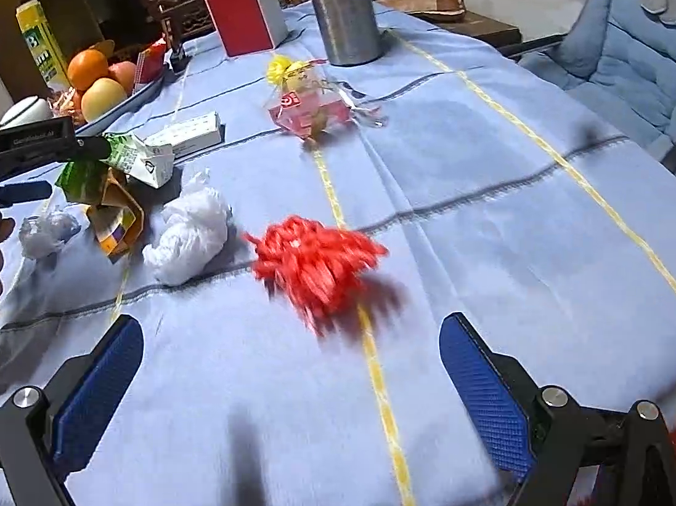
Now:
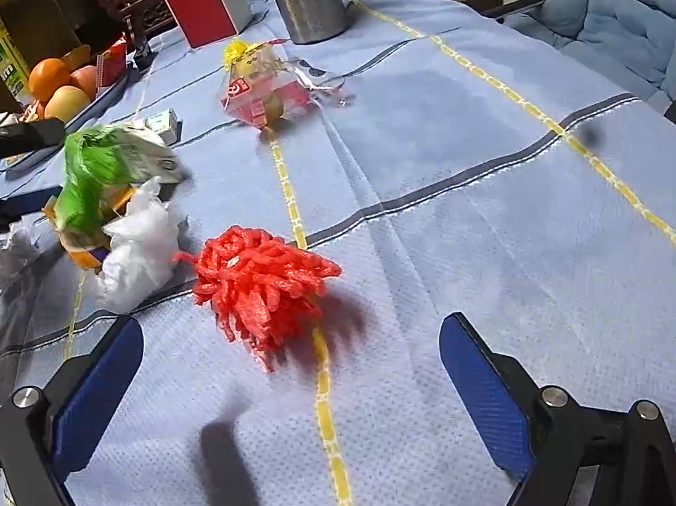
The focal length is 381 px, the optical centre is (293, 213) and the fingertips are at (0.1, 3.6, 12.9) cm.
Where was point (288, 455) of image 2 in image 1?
[341, 404]
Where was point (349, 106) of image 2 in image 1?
[383, 127]
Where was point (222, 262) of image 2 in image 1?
[285, 243]
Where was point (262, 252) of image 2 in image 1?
[325, 234]
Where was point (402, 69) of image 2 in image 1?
[430, 98]
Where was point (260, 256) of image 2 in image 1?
[325, 237]
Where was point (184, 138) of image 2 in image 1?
[228, 140]
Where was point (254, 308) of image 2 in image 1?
[321, 276]
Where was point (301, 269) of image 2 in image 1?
[358, 249]
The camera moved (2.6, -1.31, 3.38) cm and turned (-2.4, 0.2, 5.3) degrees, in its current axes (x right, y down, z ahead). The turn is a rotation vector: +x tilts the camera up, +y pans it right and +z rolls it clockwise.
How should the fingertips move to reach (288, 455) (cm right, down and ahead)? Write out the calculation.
In image 1: (341, 404)
Lens distortion: too large to triangulate
Depth: about 11.1 cm
Right of the camera: about -0.2 cm
Down from the camera: about 8.3 cm
Offset = (right, down, depth) - fingertips = (-0.2, 8.3, 11.1) - (0.1, 3.6, 12.9) = (-0.3, 4.7, -1.8) cm
Between the fingers? no
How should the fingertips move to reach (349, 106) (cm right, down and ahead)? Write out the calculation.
In image 1: (383, 127)
Lens distortion: too large to triangulate
Depth: about 26.4 cm
Right of the camera: about 4.0 cm
Down from the camera: about -7.6 cm
Offset = (right, down, depth) - fingertips = (4.0, -7.6, 26.4) - (0.1, 3.6, 12.9) = (3.9, -11.2, 13.5) cm
Between the fingers? no
